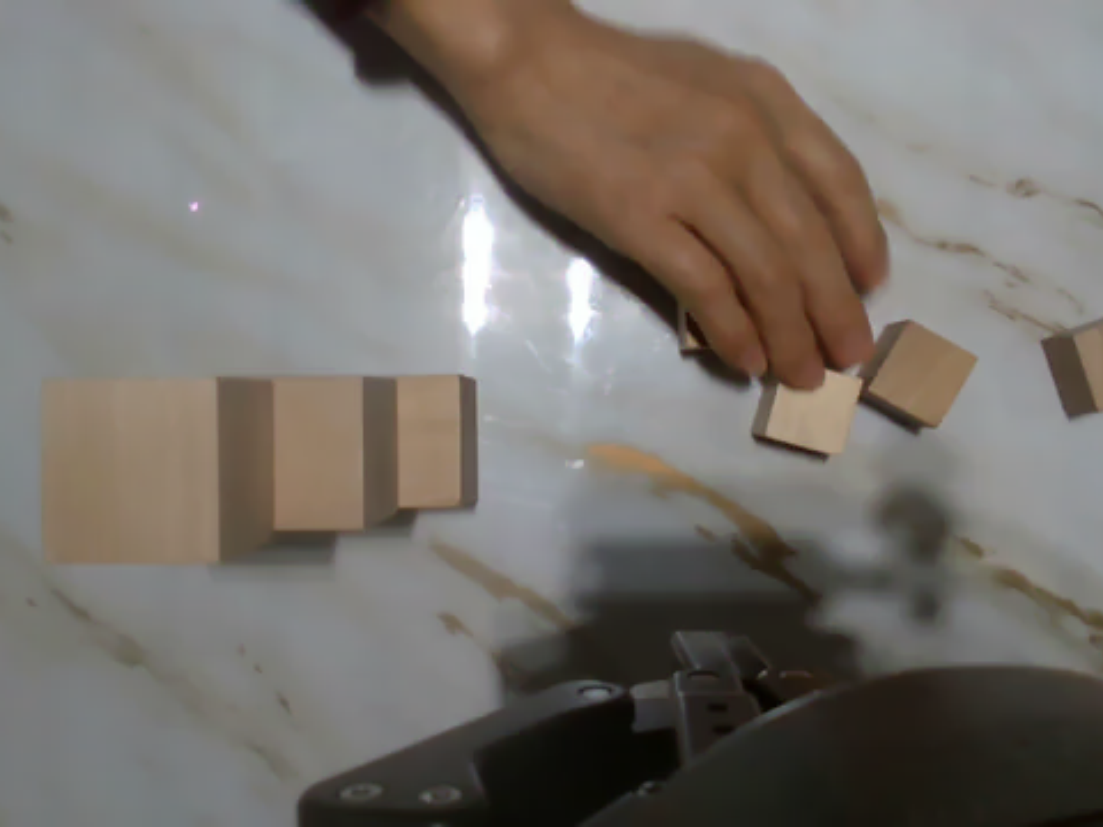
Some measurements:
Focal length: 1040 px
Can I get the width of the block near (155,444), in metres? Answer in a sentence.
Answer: The block near (155,444) measures 0.06 m across.
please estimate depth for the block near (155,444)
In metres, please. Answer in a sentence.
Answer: The depth of the block near (155,444) is 0.27 m.
